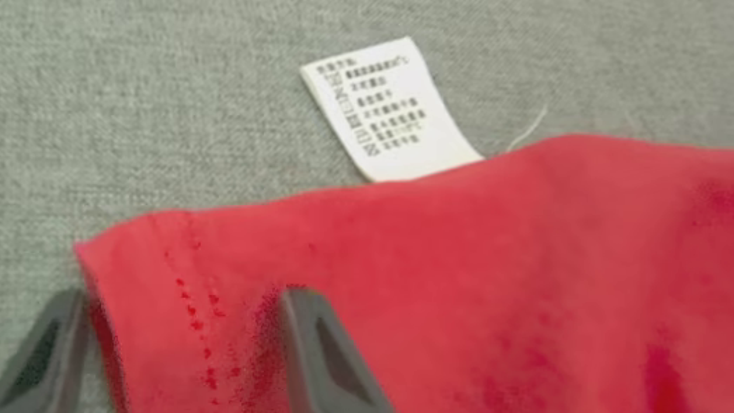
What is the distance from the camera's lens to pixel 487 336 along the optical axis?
0.387 ft

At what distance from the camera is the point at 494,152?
0.142 m

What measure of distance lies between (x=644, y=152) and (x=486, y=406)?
6.6 centimetres

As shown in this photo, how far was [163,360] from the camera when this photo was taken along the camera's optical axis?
0.094 metres

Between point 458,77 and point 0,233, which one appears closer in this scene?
point 0,233

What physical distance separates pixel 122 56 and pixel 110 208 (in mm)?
32

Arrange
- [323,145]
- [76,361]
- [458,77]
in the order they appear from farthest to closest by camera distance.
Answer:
[458,77] → [323,145] → [76,361]

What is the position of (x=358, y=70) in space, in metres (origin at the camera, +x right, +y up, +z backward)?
(-0.002, 0.026, -0.139)

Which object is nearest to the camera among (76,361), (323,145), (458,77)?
(76,361)

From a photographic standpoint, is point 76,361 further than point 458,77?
No

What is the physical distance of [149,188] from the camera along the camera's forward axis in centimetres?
10.7

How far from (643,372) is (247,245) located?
0.220 feet

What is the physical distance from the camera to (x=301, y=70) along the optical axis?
133 mm

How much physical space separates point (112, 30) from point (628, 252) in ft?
0.321

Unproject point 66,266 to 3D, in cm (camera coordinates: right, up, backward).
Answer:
(-4.4, -0.9, -9.5)

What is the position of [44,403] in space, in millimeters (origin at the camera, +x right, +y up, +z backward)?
(-36, -23, -72)

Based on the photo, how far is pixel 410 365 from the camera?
111mm

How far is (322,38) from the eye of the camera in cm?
14.0

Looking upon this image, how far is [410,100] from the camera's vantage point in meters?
0.140

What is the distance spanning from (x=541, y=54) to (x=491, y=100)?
0.075ft

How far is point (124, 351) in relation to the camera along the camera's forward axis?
0.302 ft

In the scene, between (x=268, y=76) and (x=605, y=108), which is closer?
(x=268, y=76)

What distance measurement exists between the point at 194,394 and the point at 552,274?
0.210 feet
